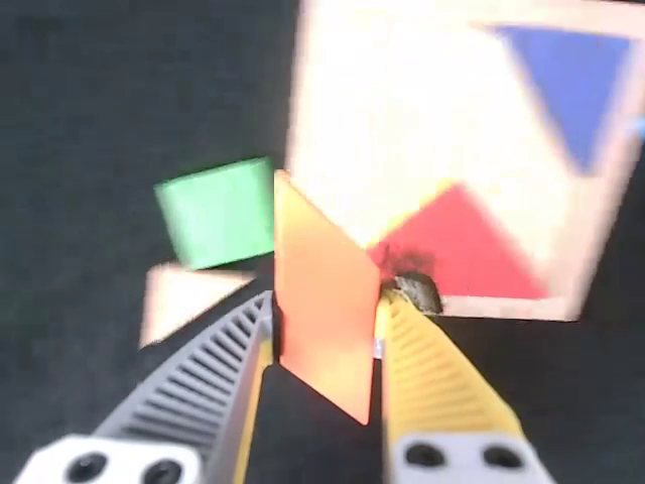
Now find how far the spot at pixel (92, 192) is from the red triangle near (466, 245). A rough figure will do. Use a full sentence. The red triangle near (466, 245) and the spot at pixel (92, 192) sit about 6 inches from each other.
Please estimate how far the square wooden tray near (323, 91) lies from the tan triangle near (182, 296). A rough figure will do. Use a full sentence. The segment joining the square wooden tray near (323, 91) and the tan triangle near (182, 296) has a length of 4 inches.
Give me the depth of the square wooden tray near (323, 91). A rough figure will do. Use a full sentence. The range from the camera to the square wooden tray near (323, 91) is 6 inches.
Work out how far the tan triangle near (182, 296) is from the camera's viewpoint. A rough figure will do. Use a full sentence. The tan triangle near (182, 296) has a depth from the camera of 7 inches.
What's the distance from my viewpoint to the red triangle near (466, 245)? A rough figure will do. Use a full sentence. The red triangle near (466, 245) is at a depth of 7 inches.
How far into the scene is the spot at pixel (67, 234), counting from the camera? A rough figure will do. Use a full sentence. The camera is separated from the spot at pixel (67, 234) by 7 inches.
